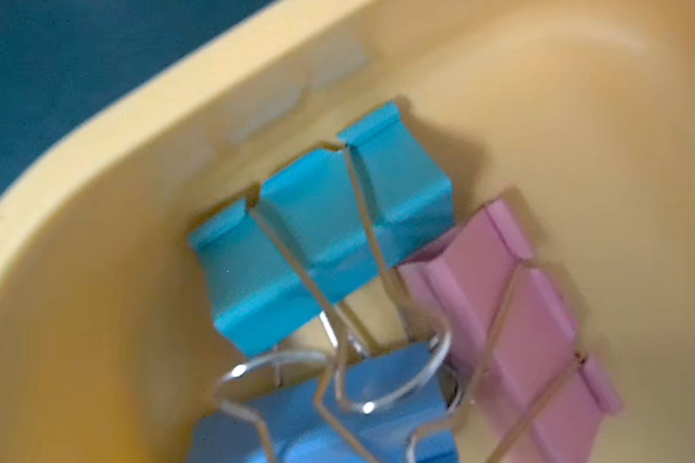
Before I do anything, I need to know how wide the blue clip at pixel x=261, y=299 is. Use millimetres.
around 27 mm
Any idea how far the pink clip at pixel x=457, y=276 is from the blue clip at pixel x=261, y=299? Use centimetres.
around 3.8 cm
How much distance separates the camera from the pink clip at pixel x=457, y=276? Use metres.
around 0.126 m
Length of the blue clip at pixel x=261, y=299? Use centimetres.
around 5.1 cm
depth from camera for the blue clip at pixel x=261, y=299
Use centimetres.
around 12.4 cm
